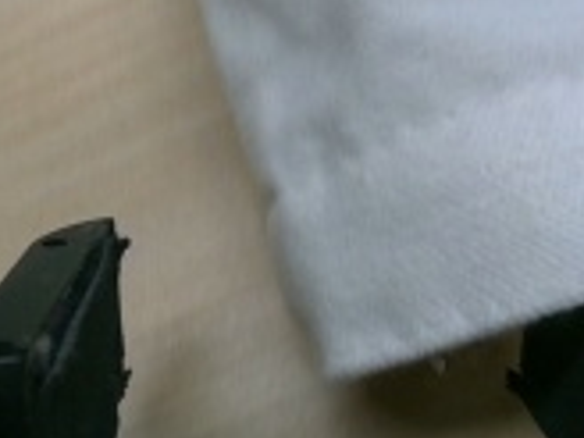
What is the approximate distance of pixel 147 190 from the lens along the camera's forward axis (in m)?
0.13

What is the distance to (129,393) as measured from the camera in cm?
11.6

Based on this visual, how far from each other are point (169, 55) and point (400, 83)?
0.05 meters

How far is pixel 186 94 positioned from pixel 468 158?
0.05m

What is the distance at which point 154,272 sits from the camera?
0.402 ft

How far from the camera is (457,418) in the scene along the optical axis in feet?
0.37

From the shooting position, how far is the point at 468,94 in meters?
0.11

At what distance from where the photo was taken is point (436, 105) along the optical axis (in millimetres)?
106

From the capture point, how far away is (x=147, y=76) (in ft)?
0.45

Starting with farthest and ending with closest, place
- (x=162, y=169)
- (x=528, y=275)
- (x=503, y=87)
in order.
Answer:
(x=162, y=169)
(x=503, y=87)
(x=528, y=275)

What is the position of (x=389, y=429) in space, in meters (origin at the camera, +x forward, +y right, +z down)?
(0.112, 0.014, 0.030)

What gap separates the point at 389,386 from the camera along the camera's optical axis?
4.48 inches

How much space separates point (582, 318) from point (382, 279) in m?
0.03

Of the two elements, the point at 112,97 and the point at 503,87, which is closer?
the point at 503,87

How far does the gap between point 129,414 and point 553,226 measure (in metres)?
0.07

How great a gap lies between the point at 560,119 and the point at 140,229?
0.07 m

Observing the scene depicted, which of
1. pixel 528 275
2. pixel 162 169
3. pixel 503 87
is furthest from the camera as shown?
pixel 162 169

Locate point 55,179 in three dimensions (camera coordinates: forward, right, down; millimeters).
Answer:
(130, -40, -7)

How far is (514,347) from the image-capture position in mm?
115

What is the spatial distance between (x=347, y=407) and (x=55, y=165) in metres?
0.06

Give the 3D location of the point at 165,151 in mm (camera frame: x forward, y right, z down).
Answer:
(130, -22, -11)

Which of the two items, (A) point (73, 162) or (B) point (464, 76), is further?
(A) point (73, 162)

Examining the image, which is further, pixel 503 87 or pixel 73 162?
pixel 73 162
